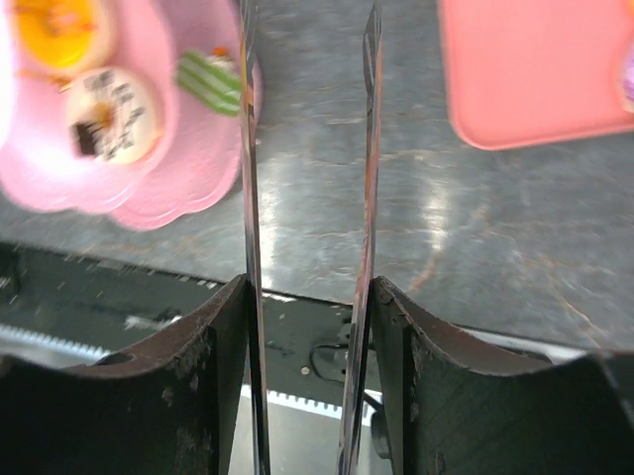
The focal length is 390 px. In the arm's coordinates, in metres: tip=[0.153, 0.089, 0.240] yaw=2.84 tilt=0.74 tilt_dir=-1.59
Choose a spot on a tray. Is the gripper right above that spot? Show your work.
Tray: at (533, 66)
Going straight down, the gripper lands at: (371, 215)
Gap right in the picture ≈ 0.131 m
Gap up in the picture ≈ 0.125 m
Picture right, in the arm's axes = (cos(yaw), sin(yaw)) = (cos(2.84), sin(2.84)) = (-0.955, 0.297)
Picture up, in the arm's axes = (-sin(yaw), cos(yaw)) = (-0.297, -0.955)
Move = gap right * picture right + gap up * picture up = 0.131 * (-0.955, 0.297) + 0.125 * (-0.297, -0.955) = (-0.162, -0.080) m
New position = tip + move = (0.153, 0.089) + (-0.162, -0.080) = (-0.009, 0.009) m
Length of the move = sqrt((-0.162)^2 + (-0.080)^2) = 0.181 m
Lined up (within 0.02 m)? 0.181 >= 0.02, so no
